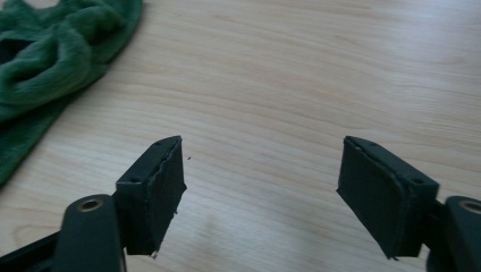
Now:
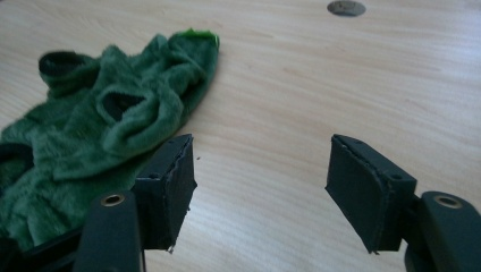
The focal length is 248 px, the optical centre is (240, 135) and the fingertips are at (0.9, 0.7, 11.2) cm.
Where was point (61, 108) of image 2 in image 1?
out of view
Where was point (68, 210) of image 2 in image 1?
out of view
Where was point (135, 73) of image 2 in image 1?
[43, 24]
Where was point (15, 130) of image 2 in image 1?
out of view
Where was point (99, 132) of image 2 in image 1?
out of view
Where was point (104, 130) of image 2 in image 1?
out of view
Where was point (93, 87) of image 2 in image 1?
out of view
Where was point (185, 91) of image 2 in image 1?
[94, 34]
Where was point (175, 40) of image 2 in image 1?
out of view
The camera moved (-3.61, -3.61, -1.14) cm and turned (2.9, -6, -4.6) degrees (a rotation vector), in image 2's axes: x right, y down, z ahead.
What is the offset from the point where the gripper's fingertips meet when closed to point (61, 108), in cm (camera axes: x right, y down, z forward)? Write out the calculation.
In image 1: out of view, so can't triangulate
Depth ≈ 21.8 cm
Right of the camera ≈ -15.9 cm
Down from the camera ≈ -2.5 cm
From the fingertips = (right, down, depth) − fingertips = (-15.9, -2.5, 21.8) − (0.9, 0.7, 11.2) = (-16.8, -3.2, 10.6) cm
Between the fingers? no
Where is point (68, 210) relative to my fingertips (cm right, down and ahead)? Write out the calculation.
In image 1: out of view, so can't triangulate
Depth ≈ 15.9 cm
Right of the camera = (x − centre x) × depth / focal length = (68 − 240) × 15.9 / 248 = -11.0 cm
Down from the camera = (y − centre y) × depth / focal length = (210 − 135) × 15.9 / 248 = 4.8 cm
From the fingertips = (right, down, depth) − fingertips = (-11.0, 4.8, 15.9) − (0.9, 0.7, 11.2) = (-11.9, 4.1, 4.7) cm
Between the fingers? no
